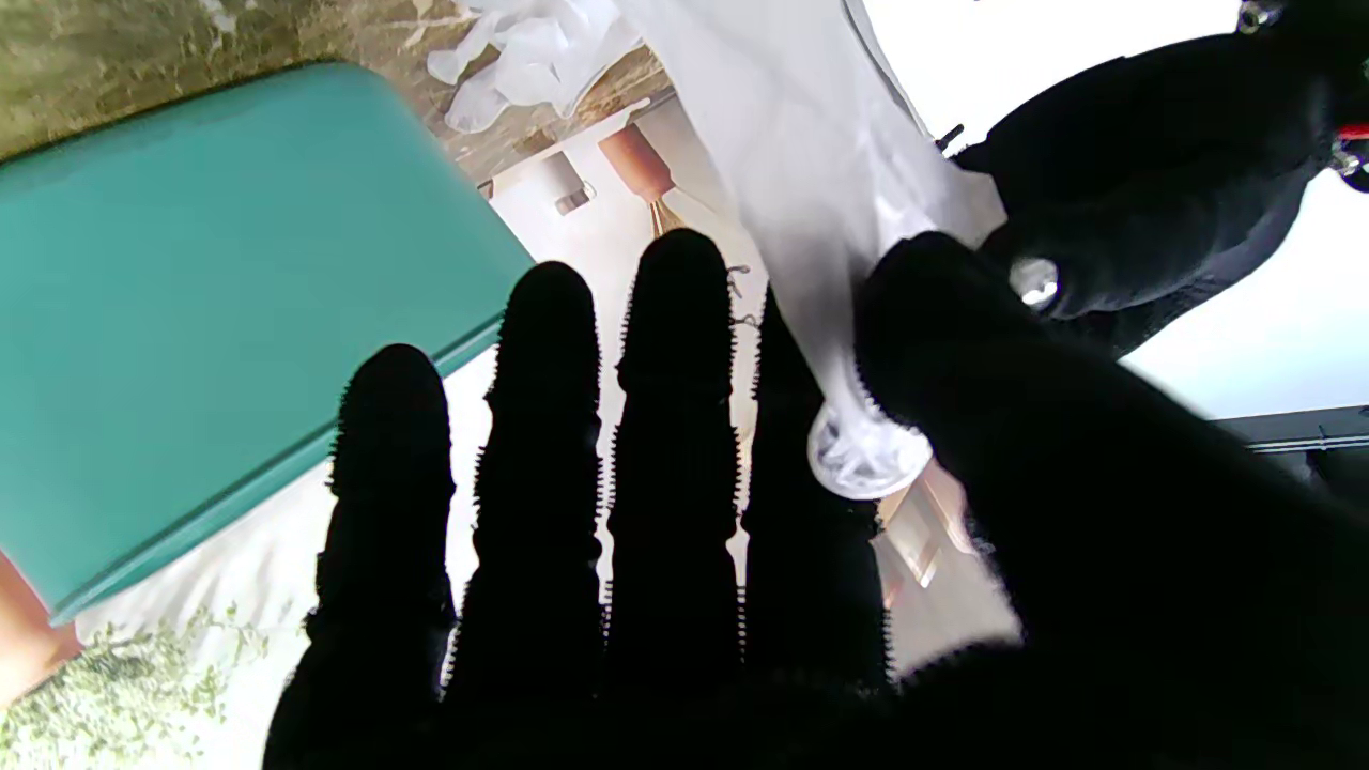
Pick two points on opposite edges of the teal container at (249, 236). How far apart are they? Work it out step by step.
Actual size ≈ 14.9 cm
Edge pixels: (83, 137), (308, 467)
Size in the image = √((308 − 83)² + (467 − 137)²) = 399 px
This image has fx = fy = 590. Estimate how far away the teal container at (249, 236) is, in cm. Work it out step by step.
Distance from the camera = focal length × actual size / size in the image = 590 × 14.9 / 399 = 22.0 cm
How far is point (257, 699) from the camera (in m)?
0.511
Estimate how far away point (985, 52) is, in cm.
101.3
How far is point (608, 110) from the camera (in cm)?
64.7
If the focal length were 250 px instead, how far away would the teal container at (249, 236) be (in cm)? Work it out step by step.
Distance from the camera = focal length × actual size / size in the image = 250 × 14.9 / 399 = 9.3 cm
